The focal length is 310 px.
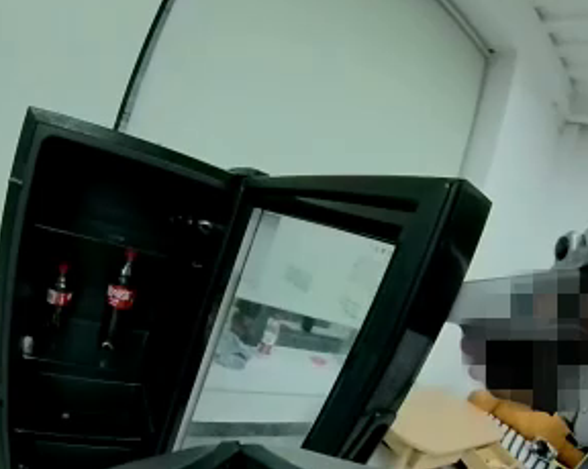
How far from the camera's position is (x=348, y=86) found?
1368mm

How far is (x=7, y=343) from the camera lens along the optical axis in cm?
34.1

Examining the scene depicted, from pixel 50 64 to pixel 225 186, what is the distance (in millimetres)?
903

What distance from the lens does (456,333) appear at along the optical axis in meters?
1.836

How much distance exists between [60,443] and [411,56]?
2.160m

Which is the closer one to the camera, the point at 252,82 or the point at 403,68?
the point at 252,82

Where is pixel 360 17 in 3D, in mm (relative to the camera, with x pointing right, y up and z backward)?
(327, 1010, -1337)

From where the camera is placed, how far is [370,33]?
1376 millimetres

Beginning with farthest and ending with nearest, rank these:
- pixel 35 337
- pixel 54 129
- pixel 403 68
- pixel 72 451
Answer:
pixel 403 68
pixel 72 451
pixel 35 337
pixel 54 129

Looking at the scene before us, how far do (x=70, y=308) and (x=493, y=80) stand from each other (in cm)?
243.1

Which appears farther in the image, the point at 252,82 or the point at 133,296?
the point at 252,82

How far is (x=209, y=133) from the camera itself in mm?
1135

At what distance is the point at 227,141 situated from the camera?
1172 millimetres

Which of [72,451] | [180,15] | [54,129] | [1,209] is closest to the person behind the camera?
[54,129]

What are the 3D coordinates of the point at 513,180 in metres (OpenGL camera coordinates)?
(1.402, 0.384, -1.842)

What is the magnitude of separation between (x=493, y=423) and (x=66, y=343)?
2.031m

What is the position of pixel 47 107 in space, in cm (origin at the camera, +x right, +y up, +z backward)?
(-78.3, 46.4, -81.6)

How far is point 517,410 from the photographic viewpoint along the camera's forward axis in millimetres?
1670

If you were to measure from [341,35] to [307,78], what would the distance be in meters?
0.287

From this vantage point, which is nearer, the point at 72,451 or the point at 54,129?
the point at 54,129

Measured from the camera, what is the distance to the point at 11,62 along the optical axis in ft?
2.364

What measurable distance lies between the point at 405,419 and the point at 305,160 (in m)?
1.167

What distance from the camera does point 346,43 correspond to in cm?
132.7
